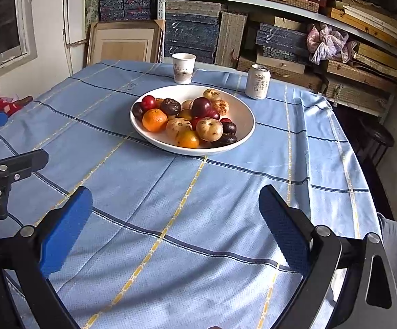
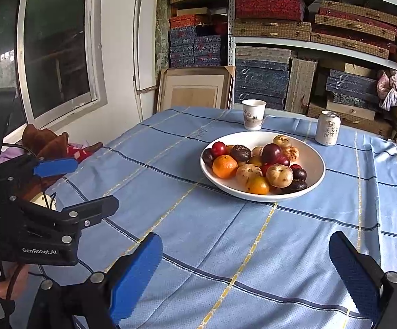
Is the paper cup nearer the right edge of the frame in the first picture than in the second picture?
no
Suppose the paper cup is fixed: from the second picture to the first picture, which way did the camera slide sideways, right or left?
right
